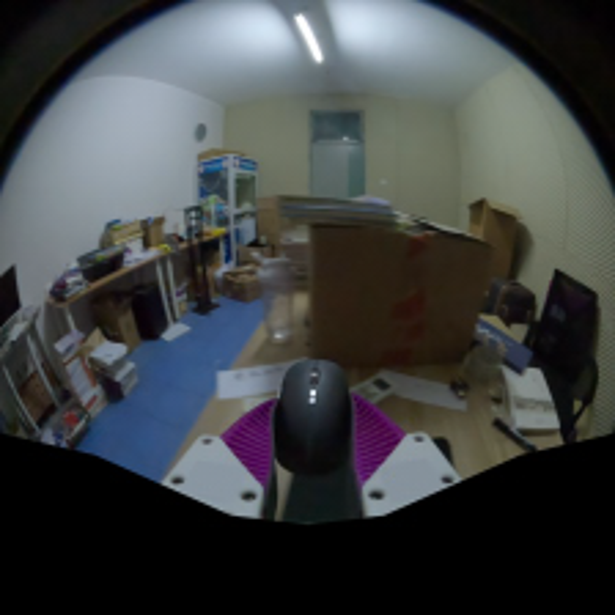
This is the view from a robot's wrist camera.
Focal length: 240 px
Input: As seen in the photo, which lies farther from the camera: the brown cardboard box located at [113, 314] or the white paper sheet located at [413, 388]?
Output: brown cardboard box
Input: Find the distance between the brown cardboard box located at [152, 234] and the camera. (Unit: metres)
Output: 1.990
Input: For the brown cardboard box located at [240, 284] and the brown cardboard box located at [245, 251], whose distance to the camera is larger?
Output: brown cardboard box located at [245, 251]
